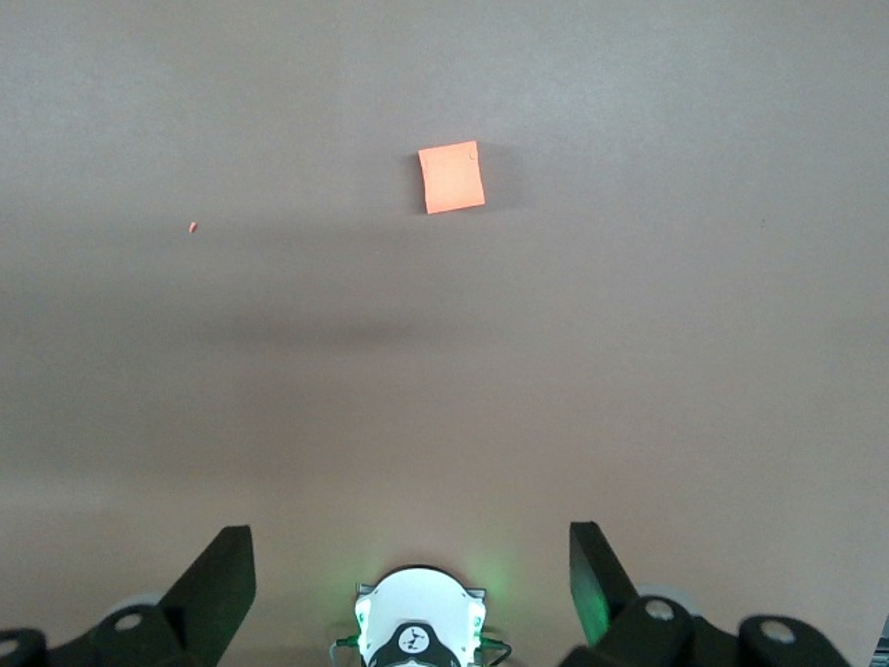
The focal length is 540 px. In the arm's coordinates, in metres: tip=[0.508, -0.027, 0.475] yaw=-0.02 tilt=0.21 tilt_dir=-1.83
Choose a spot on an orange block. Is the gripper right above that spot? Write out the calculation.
Orange block: pixel (452, 177)
Going straight down, the gripper lands at: (454, 256)
Error right in the picture ≈ -0.001 m
Error up in the picture ≈ 0.090 m
Picture right, in the arm's axes = (cos(yaw), sin(yaw)) = (cos(-0.02), sin(-0.02)) = (1.000, -0.020)
Picture up, in the arm's axes = (-sin(yaw), cos(yaw)) = (0.020, 1.000)
Move = error right · picture right + error up · picture up = -0.001 · (1.000, -0.020) + 0.090 · (0.020, 1.000) = (0.001, 0.090) m
Target = tip + move = (0.508, -0.027) + (0.001, 0.090) = (0.509, 0.063) m
Length of the move = √(0.001² + 0.090²) = 0.090 m
Lined up (within 0.02 m)? 0.090 ≥ 0.02, so no
